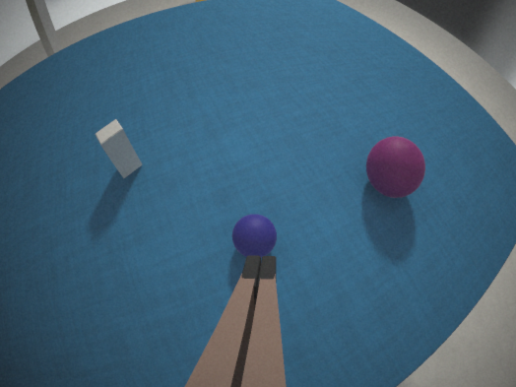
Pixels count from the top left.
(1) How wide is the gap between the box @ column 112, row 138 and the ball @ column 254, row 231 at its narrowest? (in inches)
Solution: About 4.8 in.
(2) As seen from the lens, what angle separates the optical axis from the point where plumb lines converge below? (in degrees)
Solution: About 30°.
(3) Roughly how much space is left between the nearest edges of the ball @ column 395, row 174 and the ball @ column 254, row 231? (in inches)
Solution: About 3.8 in.
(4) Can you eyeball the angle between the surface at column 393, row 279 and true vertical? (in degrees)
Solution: About 90°.
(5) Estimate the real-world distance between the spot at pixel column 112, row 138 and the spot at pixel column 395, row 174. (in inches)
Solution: About 9.4 in.
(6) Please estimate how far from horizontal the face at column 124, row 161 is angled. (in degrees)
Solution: About 90°.
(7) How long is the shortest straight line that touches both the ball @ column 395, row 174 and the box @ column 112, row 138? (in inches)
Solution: About 8.5 in.
